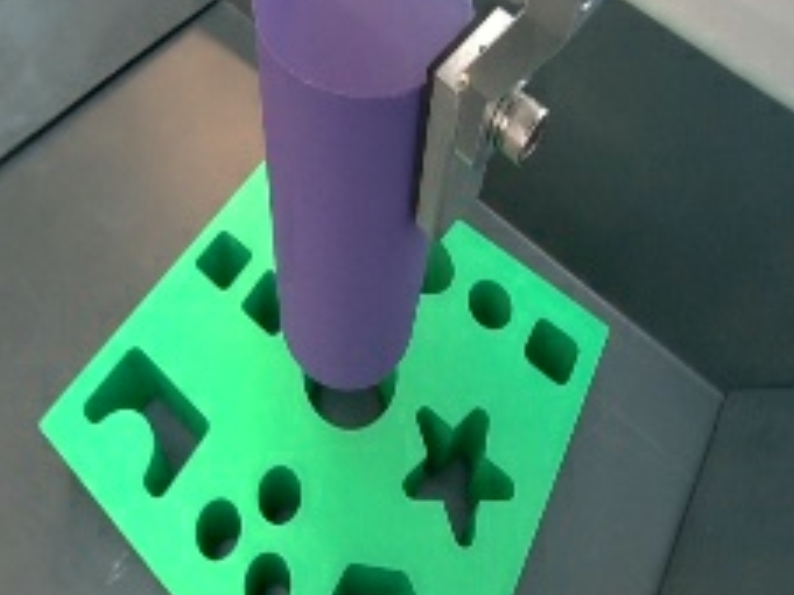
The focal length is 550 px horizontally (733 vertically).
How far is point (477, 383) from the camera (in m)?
0.30
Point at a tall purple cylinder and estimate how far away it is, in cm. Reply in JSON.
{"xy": [351, 19], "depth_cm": 12.1}
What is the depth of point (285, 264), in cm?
15.7
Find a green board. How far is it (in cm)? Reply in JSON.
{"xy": [264, 516], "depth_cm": 28.8}
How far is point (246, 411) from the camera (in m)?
0.29
